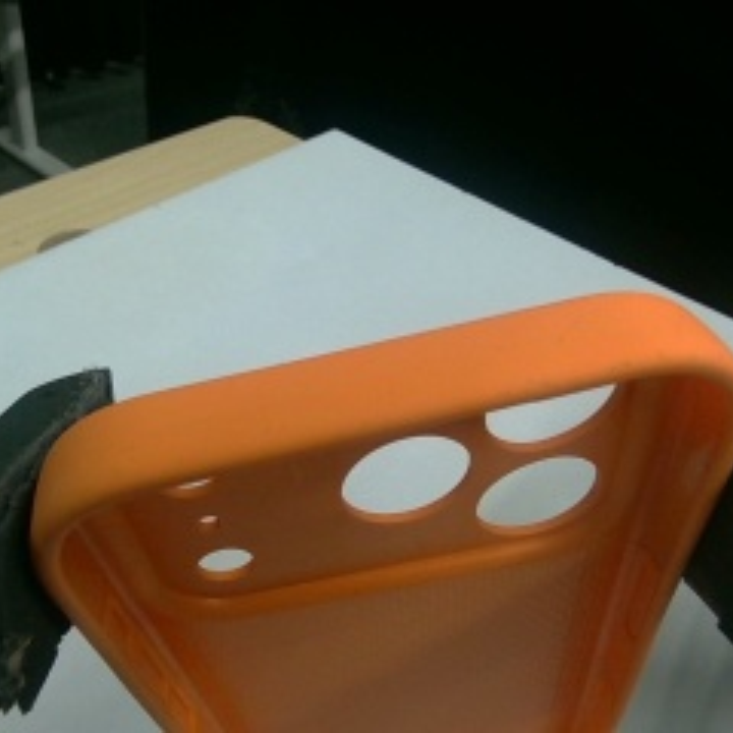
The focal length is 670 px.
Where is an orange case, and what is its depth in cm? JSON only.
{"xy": [419, 618], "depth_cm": 9.7}
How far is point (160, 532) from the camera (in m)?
0.083
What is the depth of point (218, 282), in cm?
37.8
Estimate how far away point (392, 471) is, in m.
0.300
